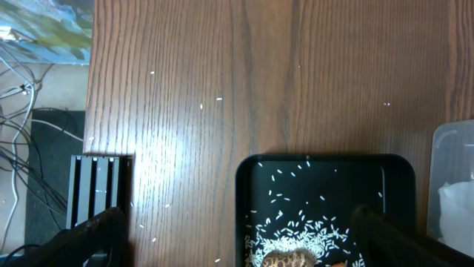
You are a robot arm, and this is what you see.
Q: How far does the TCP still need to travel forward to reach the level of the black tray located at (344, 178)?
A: About 16.4 centimetres.
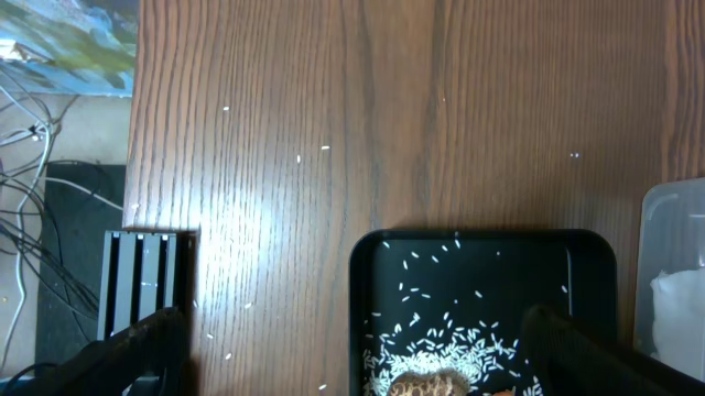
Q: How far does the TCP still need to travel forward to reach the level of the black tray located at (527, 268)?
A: About 16.2 centimetres.
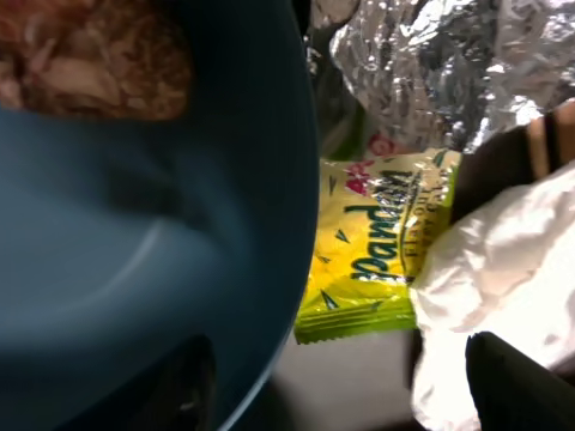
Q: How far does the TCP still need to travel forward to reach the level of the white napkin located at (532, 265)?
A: About 3.1 centimetres.
